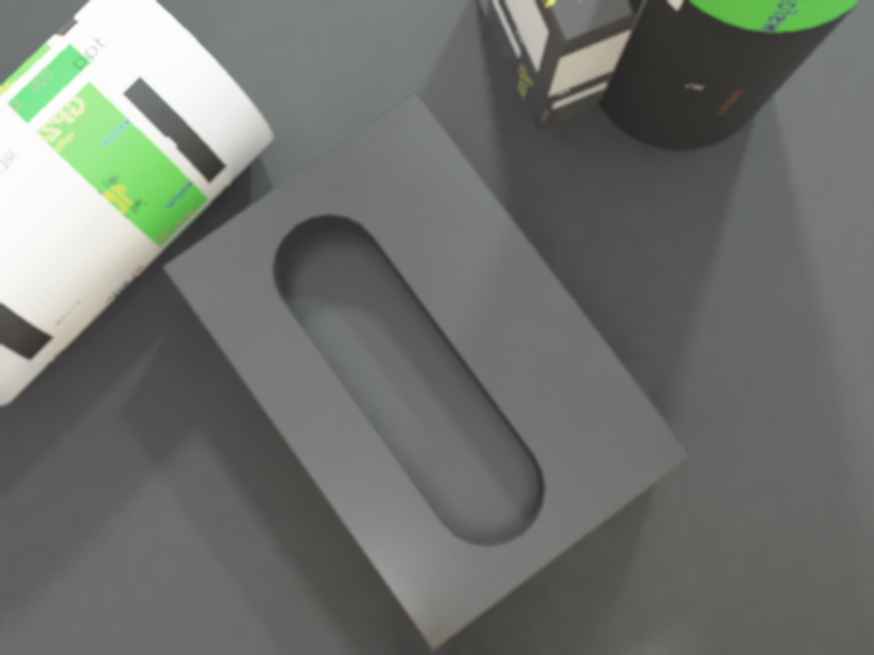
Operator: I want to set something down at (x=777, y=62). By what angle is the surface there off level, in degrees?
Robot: 90
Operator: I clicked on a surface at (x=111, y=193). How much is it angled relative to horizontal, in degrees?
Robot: 41
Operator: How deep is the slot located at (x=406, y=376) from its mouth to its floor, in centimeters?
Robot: 1.7
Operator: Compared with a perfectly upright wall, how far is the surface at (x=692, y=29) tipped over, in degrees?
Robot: 0
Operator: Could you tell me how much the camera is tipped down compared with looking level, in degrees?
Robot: 82
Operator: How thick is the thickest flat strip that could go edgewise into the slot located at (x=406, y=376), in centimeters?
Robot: 2.8
